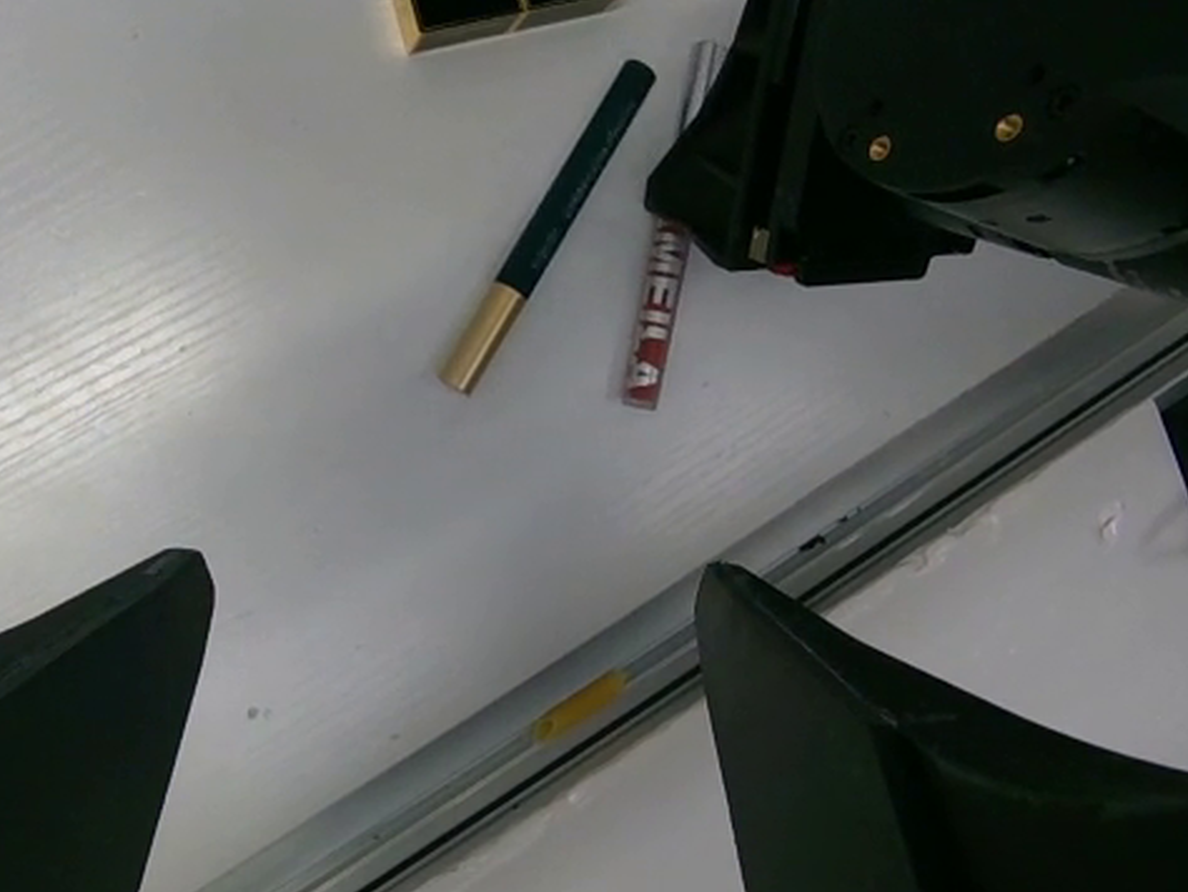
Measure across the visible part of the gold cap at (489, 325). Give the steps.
Actual span ≈ 3.8 cm
Edge pixels: (453, 386), (511, 289)
Span in the image = √((511 - 453)² + (386 - 289)²) = 113 px
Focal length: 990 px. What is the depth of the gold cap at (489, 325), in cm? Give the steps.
Distance = focal length × actual span / span in the image = 990 × 3.8 / 113 = 33.3 cm
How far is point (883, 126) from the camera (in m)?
0.155
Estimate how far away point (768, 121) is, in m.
0.265
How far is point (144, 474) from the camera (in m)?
0.323
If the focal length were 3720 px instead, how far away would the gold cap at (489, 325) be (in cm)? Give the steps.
Distance = focal length × actual span / span in the image = 3720 × 3.8 / 113 = 125.1 cm
